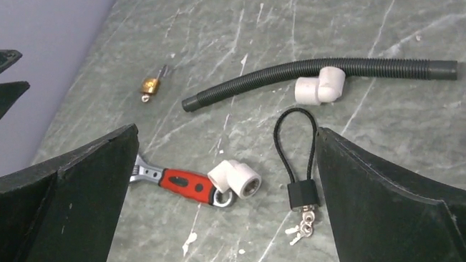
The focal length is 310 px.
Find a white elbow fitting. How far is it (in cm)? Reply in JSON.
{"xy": [232, 175], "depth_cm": 40.5}
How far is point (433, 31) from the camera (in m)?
0.400
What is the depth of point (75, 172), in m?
0.094
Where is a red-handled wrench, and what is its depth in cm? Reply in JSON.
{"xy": [190, 184], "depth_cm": 45.5}
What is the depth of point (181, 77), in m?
0.596
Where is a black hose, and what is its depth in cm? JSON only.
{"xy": [421, 69], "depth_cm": 36.7}
